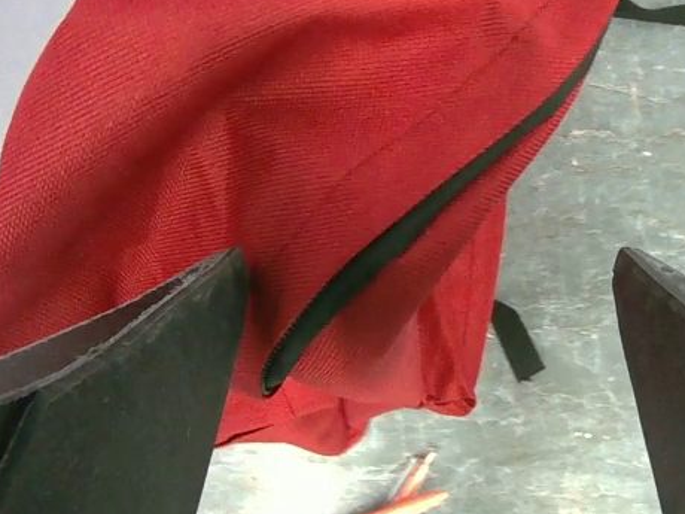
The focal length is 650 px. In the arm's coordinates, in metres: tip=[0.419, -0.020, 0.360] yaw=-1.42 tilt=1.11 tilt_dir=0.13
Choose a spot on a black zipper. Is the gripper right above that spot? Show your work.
Black zipper: at (390, 243)
Spot straight below the gripper: (429, 266)
Gap right in the picture: about -0.009 m
Gap up in the picture: about 0.004 m
Picture right, in the arm's axes = (cos(yaw), sin(yaw)) = (cos(-1.42), sin(-1.42)) = (0.150, -0.989)
Picture up, in the arm's axes = (-sin(yaw), cos(yaw)) = (0.989, 0.150)
Move = gap right * picture right + gap up * picture up = -0.009 * (0.150, -0.989) + 0.004 * (0.989, 0.150) = (0.003, 0.010) m
Target = tip + move = (0.419, -0.020) + (0.003, 0.010) = (0.422, -0.010) m
Distance to move = sqrt(0.003^2 + 0.010^2) = 0.010 m
Lined up (within 0.02 m)? 0.010 < 0.02, so yes
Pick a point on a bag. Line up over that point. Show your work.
Bag: at (311, 67)
Spot straight below the gripper: (429, 266)
Gap right in the picture: about -0.029 m
Gap up in the picture: about 0.045 m
Picture right, in the arm's axes = (cos(yaw), sin(yaw)) = (cos(-1.42), sin(-1.42)) = (0.150, -0.989)
Picture up, in the arm's axes = (-sin(yaw), cos(yaw)) = (0.989, 0.150)
Move = gap right * picture right + gap up * picture up = -0.029 * (0.150, -0.989) + 0.045 * (0.989, 0.150) = (0.040, 0.035) m
Target = tip + move = (0.419, -0.020) + (0.040, 0.035) = (0.459, 0.015) m
Distance to move = sqrt(0.040^2 + 0.035^2) = 0.053 m
Lined up before the move (within 0.02 m)? 0.053 >= 0.02, so no
